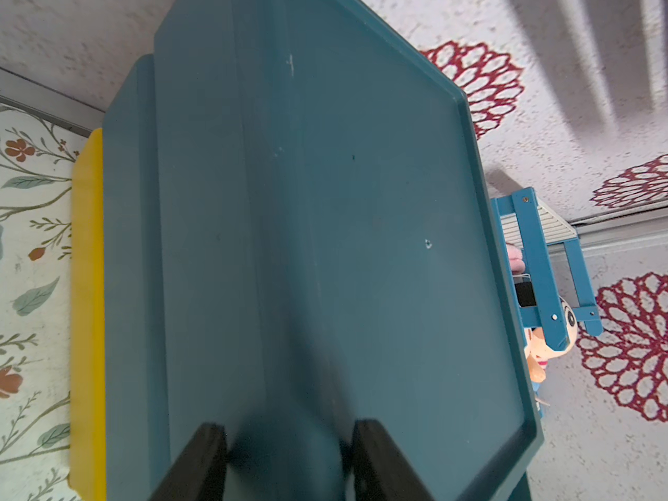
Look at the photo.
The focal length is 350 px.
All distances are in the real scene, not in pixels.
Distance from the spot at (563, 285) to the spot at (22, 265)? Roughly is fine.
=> 78 centimeters
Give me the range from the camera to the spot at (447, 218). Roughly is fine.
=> 19 centimeters
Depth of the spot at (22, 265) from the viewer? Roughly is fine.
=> 21 centimeters
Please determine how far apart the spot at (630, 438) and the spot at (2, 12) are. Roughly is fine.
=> 90 centimeters
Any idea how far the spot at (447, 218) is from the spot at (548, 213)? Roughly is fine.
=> 38 centimeters
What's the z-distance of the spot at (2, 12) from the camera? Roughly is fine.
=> 20 centimeters
